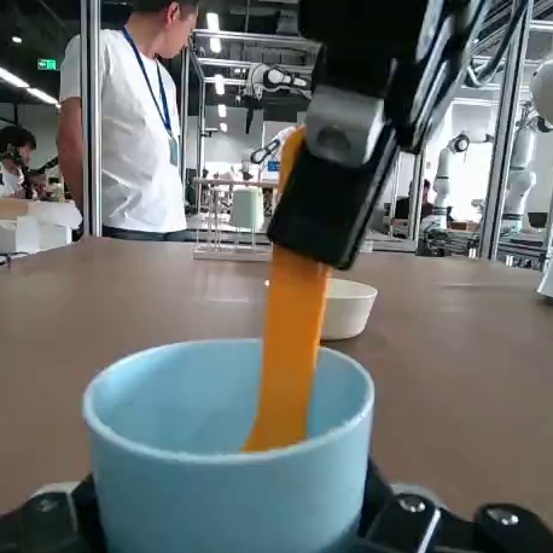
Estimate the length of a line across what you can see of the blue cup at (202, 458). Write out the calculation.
True size ≈ 5.8 cm
Endpoints: (91, 458), (367, 458)
Size in the image = 367 − 91 = 276 px
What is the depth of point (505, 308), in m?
0.681
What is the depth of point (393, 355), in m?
0.431
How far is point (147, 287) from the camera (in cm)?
68.6
